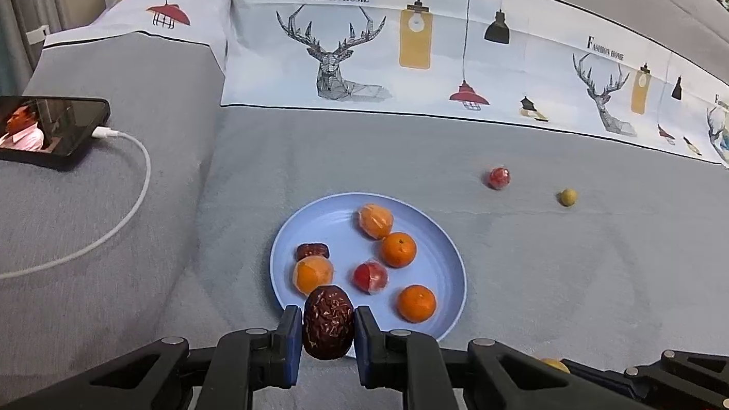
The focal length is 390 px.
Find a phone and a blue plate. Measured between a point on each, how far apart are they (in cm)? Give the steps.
Phone: pixel (34, 132), depth ≈ 23.6 cm
Blue plate: pixel (443, 259), depth ≈ 39.3 cm
Gap across the image ≈ 37.6 cm
Depth gap = 39.3 − 23.6 = 15.7 cm
Straight-line distance = √(gap across the image² + depth gap²) = √(37.6² + 15.7²) = 40.7 cm
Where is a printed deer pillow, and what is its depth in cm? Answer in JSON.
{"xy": [392, 47], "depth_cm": 62.2}
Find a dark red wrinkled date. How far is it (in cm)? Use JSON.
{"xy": [328, 329], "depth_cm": 13.6}
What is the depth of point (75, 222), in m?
0.221
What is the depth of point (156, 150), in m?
0.305
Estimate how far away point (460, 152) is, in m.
0.538
